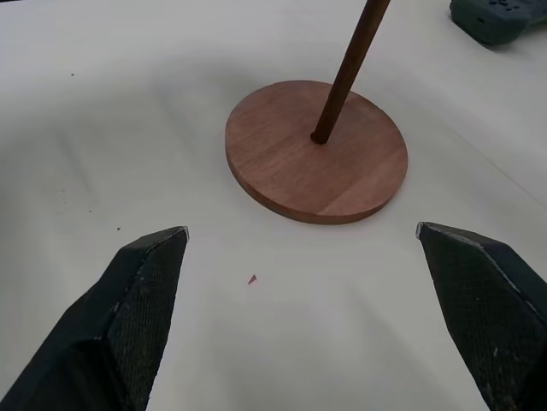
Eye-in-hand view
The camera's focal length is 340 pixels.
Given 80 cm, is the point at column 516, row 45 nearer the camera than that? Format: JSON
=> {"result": true}
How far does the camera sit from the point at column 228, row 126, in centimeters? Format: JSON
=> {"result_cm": 24.9}
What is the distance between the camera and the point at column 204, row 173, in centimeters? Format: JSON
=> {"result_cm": 23.7}
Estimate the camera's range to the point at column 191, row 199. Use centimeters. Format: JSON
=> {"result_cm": 22.4}
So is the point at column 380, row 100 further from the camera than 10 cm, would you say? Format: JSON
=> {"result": true}
